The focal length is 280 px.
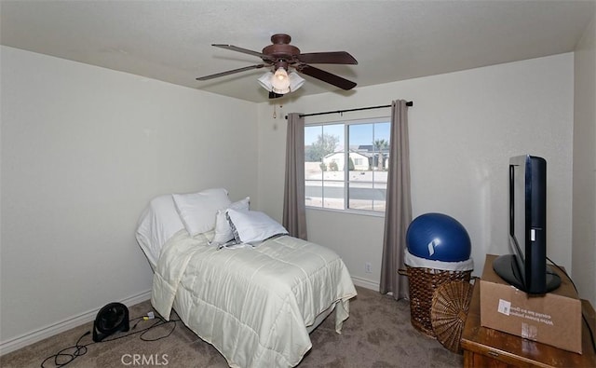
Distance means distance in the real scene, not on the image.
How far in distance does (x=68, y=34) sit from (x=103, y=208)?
1495mm

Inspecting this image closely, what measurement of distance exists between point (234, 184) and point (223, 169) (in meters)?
0.28

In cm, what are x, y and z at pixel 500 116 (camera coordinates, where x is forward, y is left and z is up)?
(258, -184, 61)

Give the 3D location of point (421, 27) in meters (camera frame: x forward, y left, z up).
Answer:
(1.86, -0.81, 1.02)

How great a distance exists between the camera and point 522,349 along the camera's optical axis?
131cm

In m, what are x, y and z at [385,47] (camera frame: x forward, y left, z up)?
(2.18, -0.67, 1.05)

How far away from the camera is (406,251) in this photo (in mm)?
2627

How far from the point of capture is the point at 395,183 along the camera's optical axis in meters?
3.03

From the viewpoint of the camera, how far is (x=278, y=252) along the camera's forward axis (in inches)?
92.6

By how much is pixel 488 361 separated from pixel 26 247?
326cm

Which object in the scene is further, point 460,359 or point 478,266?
point 478,266

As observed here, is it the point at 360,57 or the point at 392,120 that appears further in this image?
the point at 392,120

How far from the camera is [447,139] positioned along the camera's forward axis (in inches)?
112

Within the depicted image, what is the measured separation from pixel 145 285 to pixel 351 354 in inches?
88.8

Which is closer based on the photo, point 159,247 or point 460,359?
point 460,359

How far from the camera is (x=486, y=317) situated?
1.47m

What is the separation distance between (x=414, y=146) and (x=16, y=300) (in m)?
3.81

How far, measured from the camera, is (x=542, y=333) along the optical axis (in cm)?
134

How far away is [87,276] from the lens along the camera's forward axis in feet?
8.65

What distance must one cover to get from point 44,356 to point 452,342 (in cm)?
306

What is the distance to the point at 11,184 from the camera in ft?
7.24
